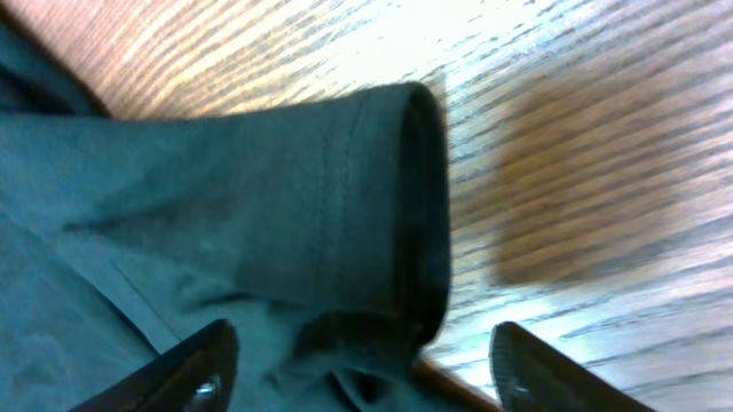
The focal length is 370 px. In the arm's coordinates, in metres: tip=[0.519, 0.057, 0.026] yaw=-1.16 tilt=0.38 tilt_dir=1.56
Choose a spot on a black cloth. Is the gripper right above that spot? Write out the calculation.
Black cloth: at (258, 219)
Going straight down, the gripper lands at: (394, 287)
Gap right in the image ~ -0.043 m
Gap up in the image ~ 0.022 m
Image right, in the arm's axes = (cos(yaw), sin(yaw)) = (cos(-1.16), sin(-1.16)) = (0.399, -0.917)
Image up, in the arm's axes = (-sin(yaw), cos(yaw)) = (0.917, 0.399)
Move = gap right * image right + gap up * image up = -0.043 * (0.399, -0.917) + 0.022 * (0.917, 0.399) = (0.003, 0.048) m
Target = tip + move = (0.519, 0.057) + (0.003, 0.048) = (0.522, 0.105) m
Distance to move = sqrt(0.003**2 + 0.048**2) = 0.048 m
Lined up (within 0.02 m)? 0.048 >= 0.02, so no
